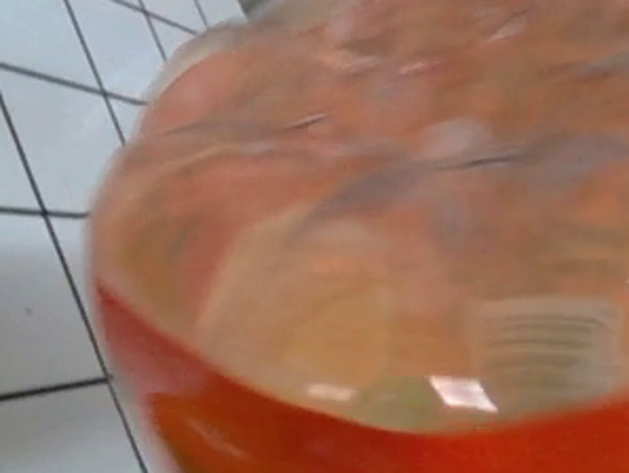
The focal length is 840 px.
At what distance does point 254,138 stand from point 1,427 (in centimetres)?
34.3

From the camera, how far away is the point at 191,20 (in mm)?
757

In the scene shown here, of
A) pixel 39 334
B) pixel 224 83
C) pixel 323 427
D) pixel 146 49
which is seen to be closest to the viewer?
pixel 323 427

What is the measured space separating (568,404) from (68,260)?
44.1cm

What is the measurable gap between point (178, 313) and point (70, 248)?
0.432 meters

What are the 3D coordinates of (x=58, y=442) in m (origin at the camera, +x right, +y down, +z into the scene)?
(-0.121, 0.097, 0.392)

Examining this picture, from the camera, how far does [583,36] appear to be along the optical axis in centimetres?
7.5

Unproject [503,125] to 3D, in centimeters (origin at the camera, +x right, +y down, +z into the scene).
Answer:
(1.5, -0.9, 6.5)

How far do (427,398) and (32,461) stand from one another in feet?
1.190

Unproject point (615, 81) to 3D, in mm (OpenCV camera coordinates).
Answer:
(25, -13, 68)

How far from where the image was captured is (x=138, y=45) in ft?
2.148

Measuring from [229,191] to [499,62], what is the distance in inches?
1.08

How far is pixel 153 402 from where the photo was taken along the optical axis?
0.060m

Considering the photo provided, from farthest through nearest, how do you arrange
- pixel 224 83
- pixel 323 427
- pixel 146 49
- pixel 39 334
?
pixel 146 49 > pixel 39 334 > pixel 224 83 > pixel 323 427

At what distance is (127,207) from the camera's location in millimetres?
64

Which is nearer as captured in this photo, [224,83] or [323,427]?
[323,427]

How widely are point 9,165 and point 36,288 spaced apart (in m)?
0.076

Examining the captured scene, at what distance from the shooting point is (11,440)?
0.371 meters

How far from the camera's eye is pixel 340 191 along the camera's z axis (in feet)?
0.198

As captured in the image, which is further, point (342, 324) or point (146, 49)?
point (146, 49)

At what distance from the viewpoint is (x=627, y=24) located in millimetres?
75

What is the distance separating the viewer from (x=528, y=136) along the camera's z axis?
0.063 meters
